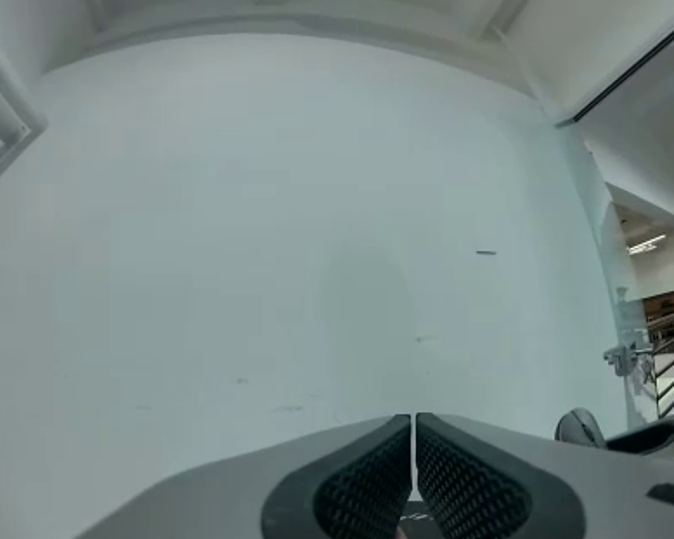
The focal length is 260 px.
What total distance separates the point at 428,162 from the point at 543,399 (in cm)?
98.1

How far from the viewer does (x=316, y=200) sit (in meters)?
0.789

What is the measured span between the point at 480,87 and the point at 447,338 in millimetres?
1280

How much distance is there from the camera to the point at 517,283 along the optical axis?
79.2cm

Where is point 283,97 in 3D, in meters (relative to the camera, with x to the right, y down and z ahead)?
(-0.215, -0.607, 0.881)

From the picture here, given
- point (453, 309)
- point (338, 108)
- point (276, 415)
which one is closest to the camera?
point (276, 415)

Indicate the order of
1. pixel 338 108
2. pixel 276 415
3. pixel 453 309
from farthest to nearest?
pixel 338 108
pixel 453 309
pixel 276 415

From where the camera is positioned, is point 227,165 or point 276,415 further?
point 227,165

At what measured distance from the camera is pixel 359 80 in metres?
0.945

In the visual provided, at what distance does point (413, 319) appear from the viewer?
0.717 m

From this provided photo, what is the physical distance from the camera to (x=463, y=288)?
0.761 meters

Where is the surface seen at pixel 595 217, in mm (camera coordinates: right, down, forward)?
(1326, -319, 946)

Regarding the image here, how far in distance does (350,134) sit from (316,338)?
677mm

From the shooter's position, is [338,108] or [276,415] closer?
[276,415]

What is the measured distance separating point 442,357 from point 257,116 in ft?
3.219

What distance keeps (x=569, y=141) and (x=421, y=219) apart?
1247 millimetres

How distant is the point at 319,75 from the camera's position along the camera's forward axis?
3.051 feet

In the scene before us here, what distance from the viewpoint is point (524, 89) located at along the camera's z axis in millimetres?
1177

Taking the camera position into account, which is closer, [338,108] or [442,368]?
[442,368]

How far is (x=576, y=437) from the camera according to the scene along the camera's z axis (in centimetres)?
12.2

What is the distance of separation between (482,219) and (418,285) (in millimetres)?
379

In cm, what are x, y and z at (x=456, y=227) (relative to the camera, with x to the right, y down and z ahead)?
(39.7, -14.9, 81.8)

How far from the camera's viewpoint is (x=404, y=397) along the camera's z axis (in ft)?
2.125
